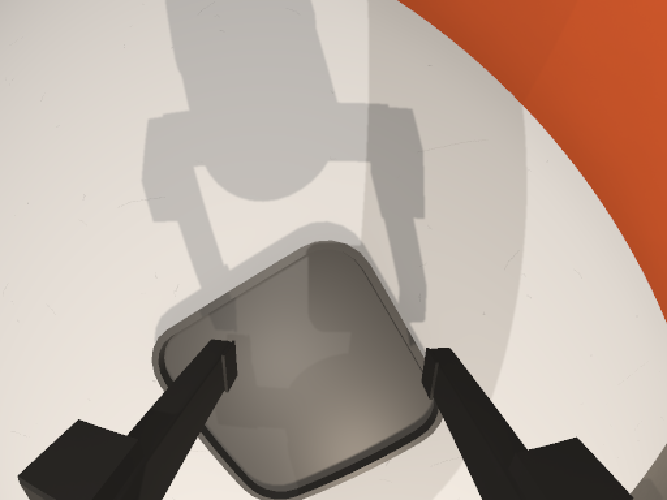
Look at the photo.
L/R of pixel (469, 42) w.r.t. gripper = right
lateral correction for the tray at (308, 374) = left
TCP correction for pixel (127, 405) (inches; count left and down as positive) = [+5.0, +1.9]
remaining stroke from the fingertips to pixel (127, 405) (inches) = 0.5
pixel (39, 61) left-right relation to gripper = left
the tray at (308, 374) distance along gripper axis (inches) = 0.8
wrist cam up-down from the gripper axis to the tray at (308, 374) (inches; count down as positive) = +0.6
